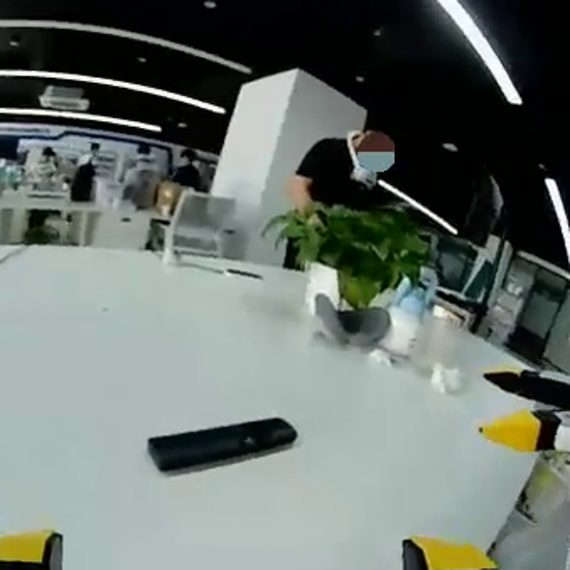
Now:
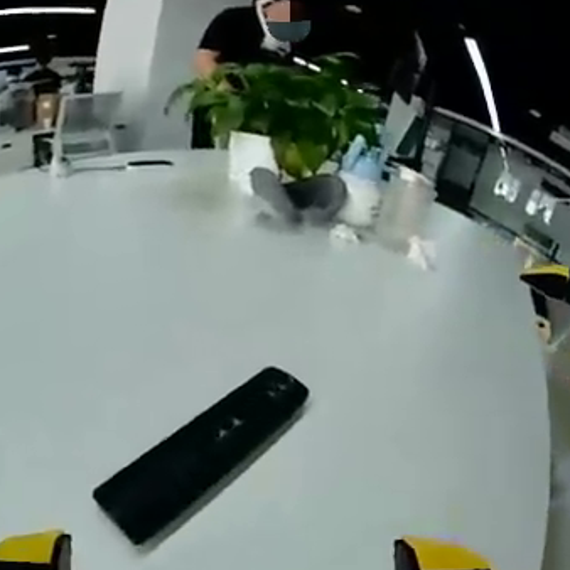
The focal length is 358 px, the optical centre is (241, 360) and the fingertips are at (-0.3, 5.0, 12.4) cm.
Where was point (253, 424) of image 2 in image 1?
[256, 443]
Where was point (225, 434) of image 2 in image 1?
[236, 439]
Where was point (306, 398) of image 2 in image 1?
[295, 439]
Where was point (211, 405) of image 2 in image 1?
[234, 425]
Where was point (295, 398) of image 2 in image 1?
[288, 438]
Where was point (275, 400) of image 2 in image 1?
[275, 434]
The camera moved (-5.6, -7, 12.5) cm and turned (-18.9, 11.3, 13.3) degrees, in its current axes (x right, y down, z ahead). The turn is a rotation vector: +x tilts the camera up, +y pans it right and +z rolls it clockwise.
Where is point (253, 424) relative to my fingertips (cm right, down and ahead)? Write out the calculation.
Same point in image 1: (256, 443)
Lens distortion: small
With the camera's turn undone = (256, 443) rotated by (18.9, -11.3, -13.3) degrees = (190, 327)
Shift in y = 327 - 424 = -97 px
Pixels from centre = 327 - 360 = -33 px
Depth = (focal length * move down - pixels from centre * move ahead) / shift = (358 * (-7) - (-33) * 12.5) / (-97) = (-2506 - (-412.5)) / (-97) = -2093.5 / (-97) = 21.6 cm
Right of the camera = (x - centre x) * depth / focal length = (253 - 241) * 21.6 / 358 = 0.7 cm
Down from the camera = (y - centre y) * depth / focal length = (424 - 360) * 21.6 / 358 = 3.9 cm
Offset = (right, down, depth) - fingertips = (0.7, 3.9, 21.6) - (-0.3, 5.0, 12.4) = (1.0, -1.1, 9.2) cm
Between the fingers? no
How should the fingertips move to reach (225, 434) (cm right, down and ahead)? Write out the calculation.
Same point in image 1: (236, 439)
Lens distortion: small
With the camera's turn undone = (236, 439) rotated by (18.9, -11.3, -13.3) degrees = (170, 328)
Shift in y = 328 - 434 = -106 px
Pixels from centre = 328 - 360 = -32 px
Depth = (focal length * move down - pixels from centre * move ahead) / shift = (358 * (-7) - (-32) * 12.5) / (-106) = (-2506 - (-400)) / (-106) = -2106 / (-106) = 19.9 cm
Right of the camera = (x - centre x) * depth / focal length = (225 - 241) * 19.9 / 358 = -0.9 cm
Down from the camera = (y - centre y) * depth / focal length = (434 - 360) * 19.9 / 358 = 4.1 cm
Offset = (right, down, depth) - fingertips = (-0.9, 4.1, 19.9) - (-0.3, 5.0, 12.4) = (-0.6, -0.9, 7.5) cm
Between the fingers? no
